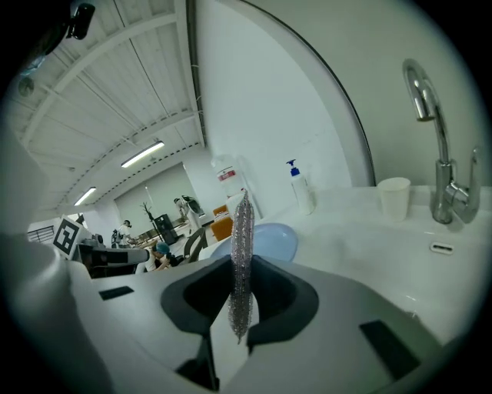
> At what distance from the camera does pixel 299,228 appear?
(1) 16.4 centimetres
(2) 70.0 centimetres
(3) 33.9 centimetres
3
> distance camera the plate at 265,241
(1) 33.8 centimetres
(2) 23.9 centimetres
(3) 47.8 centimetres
1
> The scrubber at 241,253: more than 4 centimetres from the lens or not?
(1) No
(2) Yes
2
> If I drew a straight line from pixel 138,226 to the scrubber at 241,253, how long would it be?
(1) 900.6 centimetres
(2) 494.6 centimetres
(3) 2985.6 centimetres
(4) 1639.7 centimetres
2
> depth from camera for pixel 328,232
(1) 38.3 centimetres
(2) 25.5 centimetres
2
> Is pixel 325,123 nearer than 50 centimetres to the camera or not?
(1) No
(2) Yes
2
